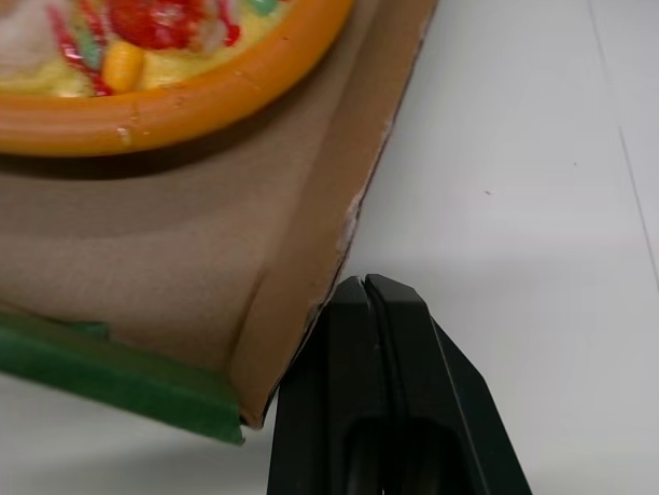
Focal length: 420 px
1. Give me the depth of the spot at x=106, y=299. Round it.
10 centimetres
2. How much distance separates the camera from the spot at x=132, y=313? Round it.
11 centimetres
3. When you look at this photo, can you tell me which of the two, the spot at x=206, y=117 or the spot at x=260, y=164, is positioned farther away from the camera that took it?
the spot at x=260, y=164
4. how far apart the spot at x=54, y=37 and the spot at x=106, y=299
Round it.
7 centimetres
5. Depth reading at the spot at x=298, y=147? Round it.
13 centimetres
